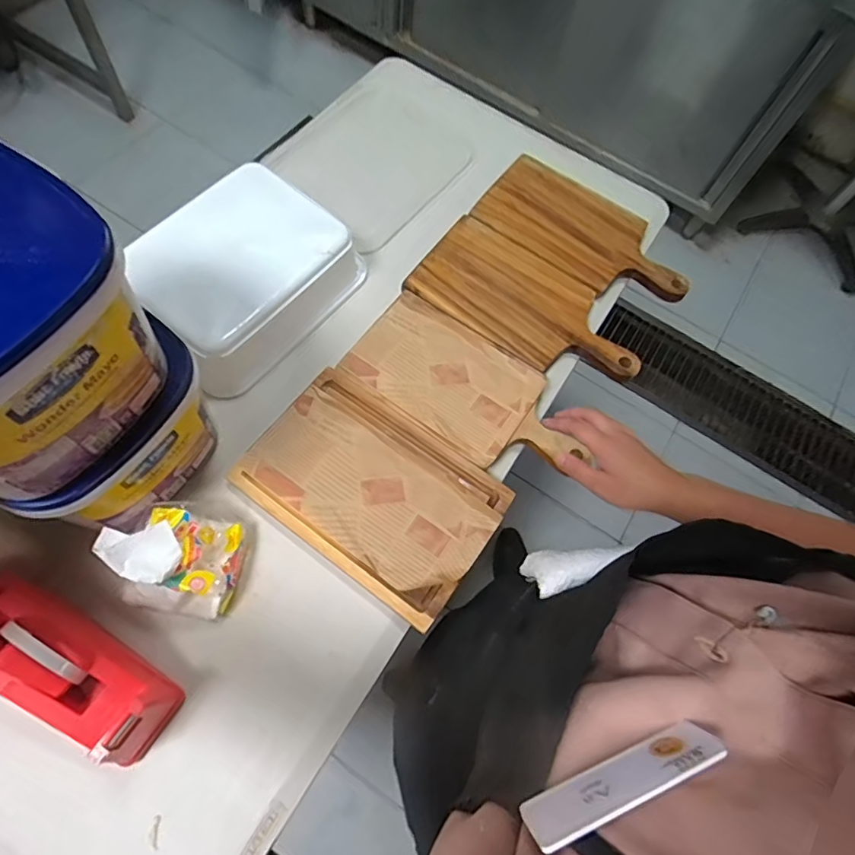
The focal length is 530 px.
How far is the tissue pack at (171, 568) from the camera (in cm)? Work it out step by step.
Edges: (91, 550), (250, 550)
Actual size ≈ 16.6 cm
Apparent size = 250 - 91 = 159 px
Depth = focal length * actual size / apparent size = 530 * 16.6 / 159 = 55.3 cm
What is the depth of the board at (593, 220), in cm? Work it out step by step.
Edges: (495, 181), (681, 299)
Actual size ≈ 34.4 cm
Apparent size = sqrt((681 - 495)^2 + (299 - 181)^2) = 220 px
Depth = focal length * actual size / apparent size = 530 * 34.4 / 220 = 82.9 cm
